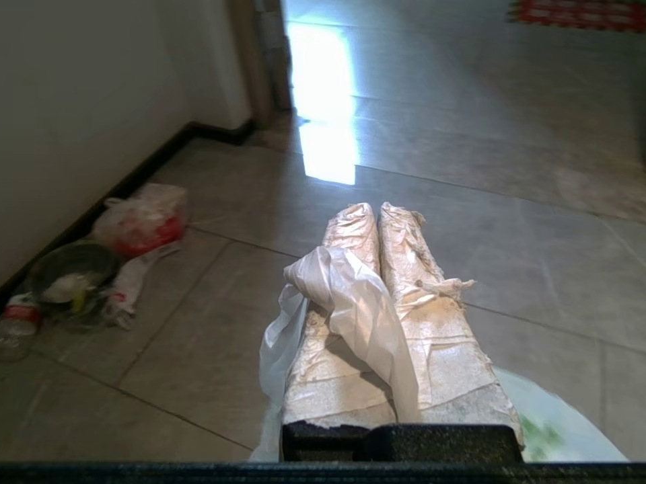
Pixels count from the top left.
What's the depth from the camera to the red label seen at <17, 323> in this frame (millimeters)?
Approximately 890 mm
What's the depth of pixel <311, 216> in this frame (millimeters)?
Approximately 1107 mm
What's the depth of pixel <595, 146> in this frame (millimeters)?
Approximately 1221 mm
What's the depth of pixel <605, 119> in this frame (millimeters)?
Approximately 1318 mm
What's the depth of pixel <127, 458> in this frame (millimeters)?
Approximately 751 mm
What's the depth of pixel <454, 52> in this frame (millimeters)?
Approximately 1734 mm
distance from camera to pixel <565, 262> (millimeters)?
Approximately 935 mm
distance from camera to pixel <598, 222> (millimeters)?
Approximately 1007 mm
